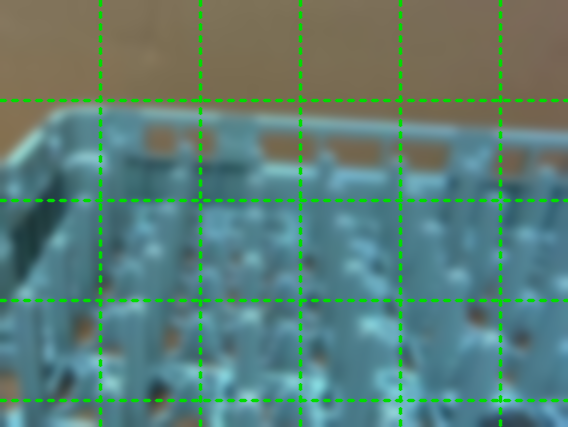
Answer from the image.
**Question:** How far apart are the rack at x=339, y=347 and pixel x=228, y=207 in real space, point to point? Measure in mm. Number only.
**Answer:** 204

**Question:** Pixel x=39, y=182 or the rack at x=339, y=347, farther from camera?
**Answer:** pixel x=39, y=182

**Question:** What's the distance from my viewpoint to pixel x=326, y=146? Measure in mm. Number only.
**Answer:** 555

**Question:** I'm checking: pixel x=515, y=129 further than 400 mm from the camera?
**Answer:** Yep

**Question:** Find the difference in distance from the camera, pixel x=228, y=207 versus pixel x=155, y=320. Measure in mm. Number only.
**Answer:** 172

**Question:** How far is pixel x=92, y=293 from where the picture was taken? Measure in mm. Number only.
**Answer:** 395

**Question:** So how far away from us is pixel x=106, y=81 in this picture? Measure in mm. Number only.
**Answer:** 579

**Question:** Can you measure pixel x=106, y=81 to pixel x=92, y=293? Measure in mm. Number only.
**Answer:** 261

